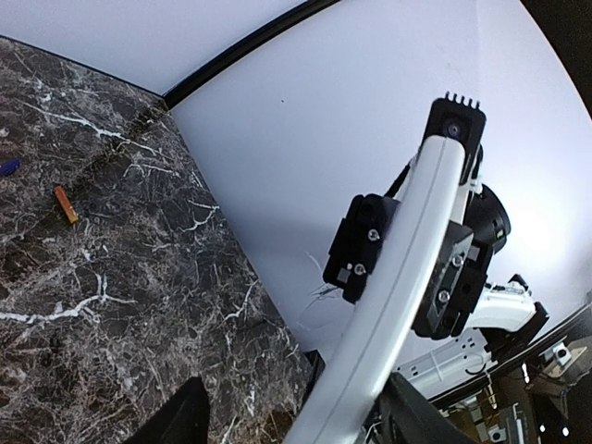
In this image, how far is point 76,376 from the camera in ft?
0.672

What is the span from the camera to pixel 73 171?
1.038ft

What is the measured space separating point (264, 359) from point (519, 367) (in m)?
0.659

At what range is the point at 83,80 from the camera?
401 mm

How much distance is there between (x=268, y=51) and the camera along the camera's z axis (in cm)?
69.4

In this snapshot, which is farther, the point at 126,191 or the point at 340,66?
the point at 340,66

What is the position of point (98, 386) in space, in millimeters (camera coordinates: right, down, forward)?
(-167, 144, 220)

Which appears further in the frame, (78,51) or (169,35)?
(169,35)

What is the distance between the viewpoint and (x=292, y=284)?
73.5cm

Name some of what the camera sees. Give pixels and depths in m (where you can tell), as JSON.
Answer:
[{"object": "blue battery", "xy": [8, 167]}, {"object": "orange battery", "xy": [65, 204], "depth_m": 0.277}]

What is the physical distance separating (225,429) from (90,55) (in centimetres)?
62.2

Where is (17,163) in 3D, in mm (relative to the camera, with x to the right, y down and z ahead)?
(-270, -60, 232)

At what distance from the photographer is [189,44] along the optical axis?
0.583 metres

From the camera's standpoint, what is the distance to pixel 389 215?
0.195m

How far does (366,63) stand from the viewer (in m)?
0.648

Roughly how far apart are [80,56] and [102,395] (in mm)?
521

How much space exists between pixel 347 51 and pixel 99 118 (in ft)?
1.791

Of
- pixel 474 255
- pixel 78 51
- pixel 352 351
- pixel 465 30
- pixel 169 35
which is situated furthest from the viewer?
pixel 465 30
